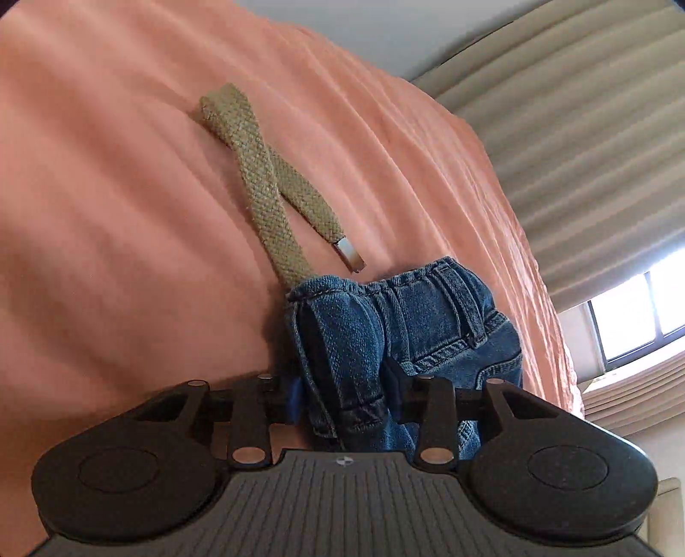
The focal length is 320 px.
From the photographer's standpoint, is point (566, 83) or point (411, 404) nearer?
point (411, 404)

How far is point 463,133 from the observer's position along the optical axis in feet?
1.99

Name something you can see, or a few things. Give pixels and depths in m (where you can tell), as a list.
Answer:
- bright window (633, 316)
- bunched waistband (385, 325)
- tan woven drawstring (265, 184): 0.110 m

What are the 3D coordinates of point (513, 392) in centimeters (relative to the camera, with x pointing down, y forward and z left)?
(3.2, 8.3, -5.2)

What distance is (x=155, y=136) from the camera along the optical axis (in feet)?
0.27

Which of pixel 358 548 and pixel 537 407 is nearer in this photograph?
pixel 358 548

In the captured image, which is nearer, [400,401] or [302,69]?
[400,401]

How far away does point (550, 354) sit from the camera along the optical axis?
572 millimetres

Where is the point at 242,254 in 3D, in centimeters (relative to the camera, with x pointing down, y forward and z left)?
(-1.0, 10.0, 3.2)

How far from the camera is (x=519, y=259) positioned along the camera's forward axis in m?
0.58

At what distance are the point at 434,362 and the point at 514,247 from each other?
20.26 inches

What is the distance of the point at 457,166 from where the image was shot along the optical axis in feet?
1.30

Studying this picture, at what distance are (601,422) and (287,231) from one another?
2234 mm

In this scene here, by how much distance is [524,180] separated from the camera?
4.160 feet

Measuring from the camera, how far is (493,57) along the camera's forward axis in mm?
1113

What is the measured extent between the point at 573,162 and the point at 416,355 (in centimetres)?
152.0

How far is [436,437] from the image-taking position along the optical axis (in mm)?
67

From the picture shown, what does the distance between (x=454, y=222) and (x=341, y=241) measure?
0.16m
